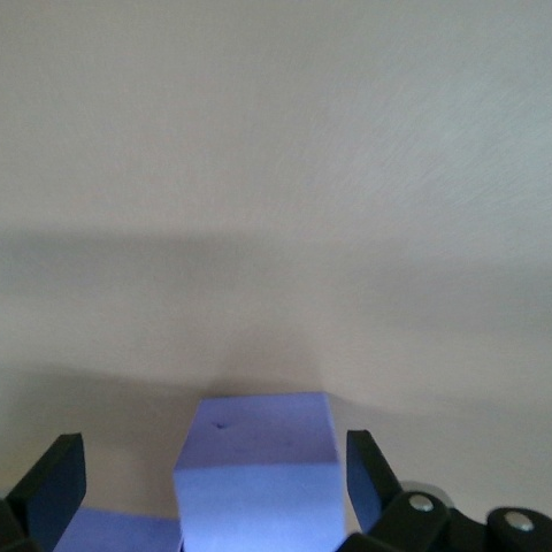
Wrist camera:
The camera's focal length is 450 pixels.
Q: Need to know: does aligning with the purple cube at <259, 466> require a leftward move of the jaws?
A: nope
